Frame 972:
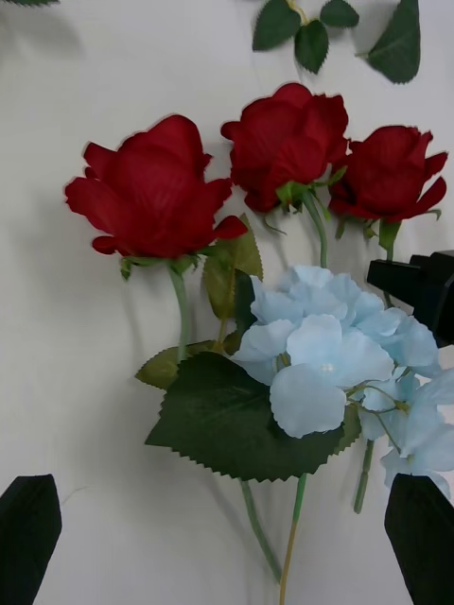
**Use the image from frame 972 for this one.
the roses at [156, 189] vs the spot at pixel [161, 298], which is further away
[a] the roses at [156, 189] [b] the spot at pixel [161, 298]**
b

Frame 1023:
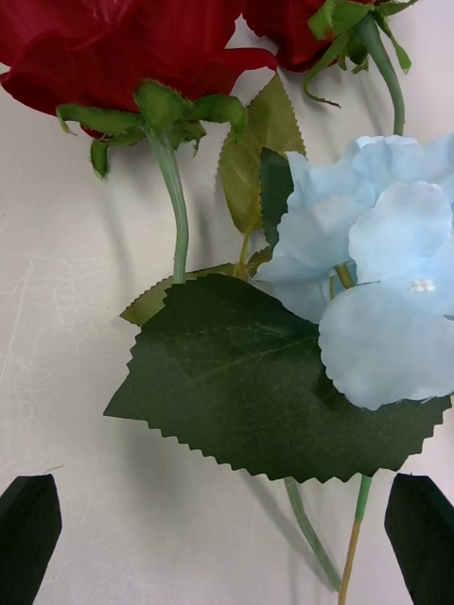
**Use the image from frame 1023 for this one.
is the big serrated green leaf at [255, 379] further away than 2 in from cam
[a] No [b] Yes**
b

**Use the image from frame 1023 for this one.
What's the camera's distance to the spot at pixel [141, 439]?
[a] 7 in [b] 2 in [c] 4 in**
a

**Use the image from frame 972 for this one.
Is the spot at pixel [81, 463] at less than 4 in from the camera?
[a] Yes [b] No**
b

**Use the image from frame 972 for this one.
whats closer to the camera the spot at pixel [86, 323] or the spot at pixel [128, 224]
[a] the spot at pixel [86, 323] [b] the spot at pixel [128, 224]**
b

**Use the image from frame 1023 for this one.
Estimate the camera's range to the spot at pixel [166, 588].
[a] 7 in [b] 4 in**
a

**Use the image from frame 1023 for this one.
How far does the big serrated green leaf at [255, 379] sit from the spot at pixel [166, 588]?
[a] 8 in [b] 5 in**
b

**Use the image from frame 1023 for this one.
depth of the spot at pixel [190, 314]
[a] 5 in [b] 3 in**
a

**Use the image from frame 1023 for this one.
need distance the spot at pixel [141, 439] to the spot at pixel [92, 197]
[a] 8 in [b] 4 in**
b

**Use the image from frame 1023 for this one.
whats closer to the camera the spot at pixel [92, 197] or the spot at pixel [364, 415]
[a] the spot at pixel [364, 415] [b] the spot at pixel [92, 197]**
a

